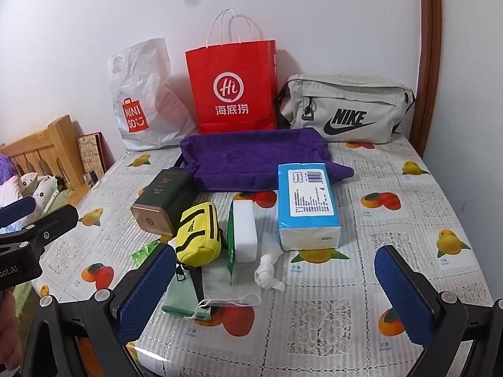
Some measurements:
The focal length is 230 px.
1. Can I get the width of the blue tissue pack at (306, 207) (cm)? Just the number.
9.0
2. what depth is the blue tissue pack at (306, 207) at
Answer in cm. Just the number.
34.6
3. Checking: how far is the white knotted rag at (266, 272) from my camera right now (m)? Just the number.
0.298
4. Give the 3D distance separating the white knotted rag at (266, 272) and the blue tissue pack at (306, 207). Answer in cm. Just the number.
11.2
